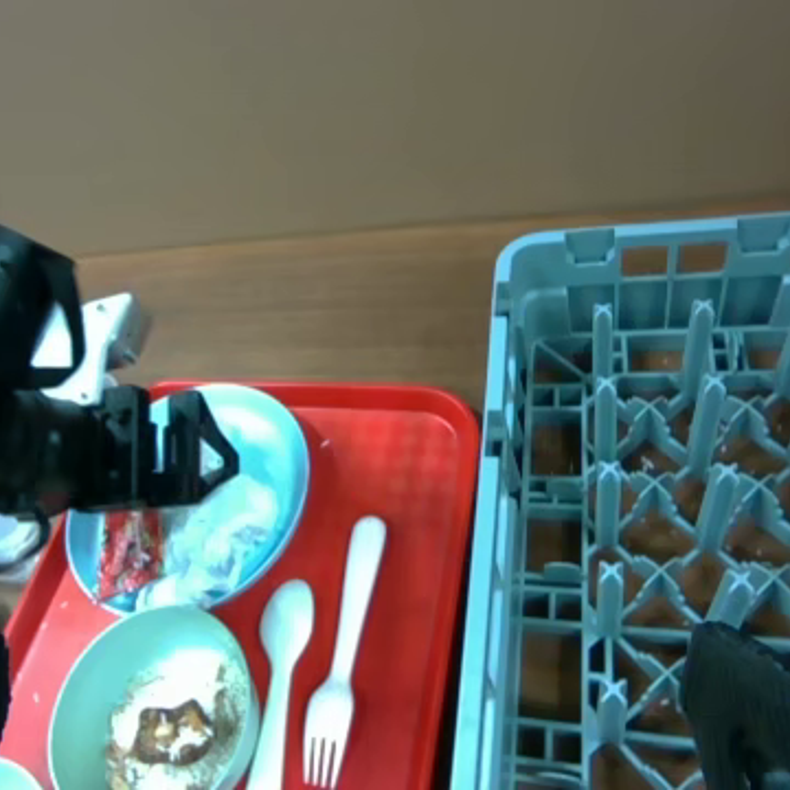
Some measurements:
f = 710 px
> How far off is the light blue plate at column 255, row 420 from whoever took this picture?
A) 21 in
B) 12 in
A
> Lateral shift needed to align the end effector with the light blue plate at column 255, row 420?
A) 3 in left
B) 3 in right
A
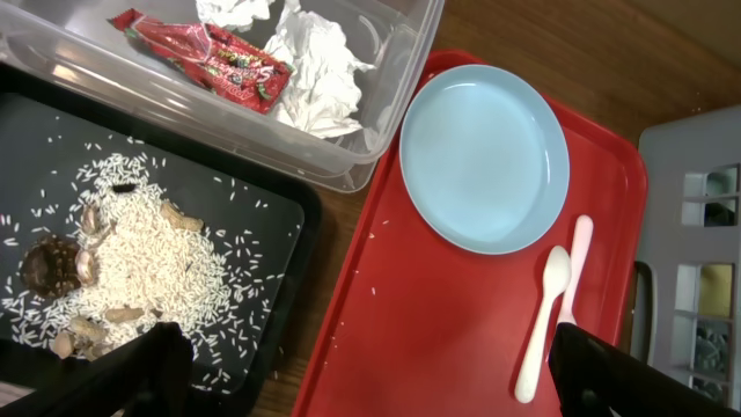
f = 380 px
> How far off is the black tray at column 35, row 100 from whoever took this picture?
A) 11 in
B) 7 in
C) 5 in
A
> Lateral shift needed to align the end effector with the black tray?
A) 10 in right
B) 10 in left
B
